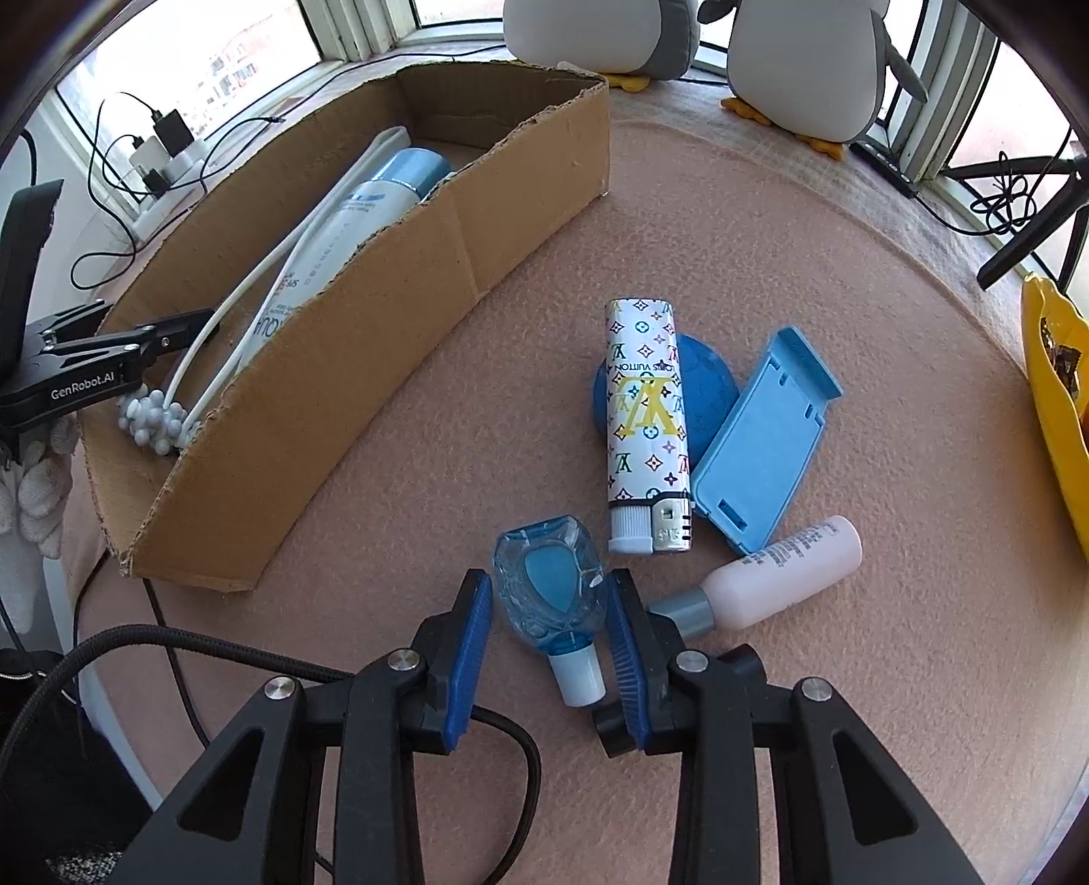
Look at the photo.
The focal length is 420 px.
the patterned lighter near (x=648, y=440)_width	2.2 cm
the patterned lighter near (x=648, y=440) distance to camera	11.4 cm
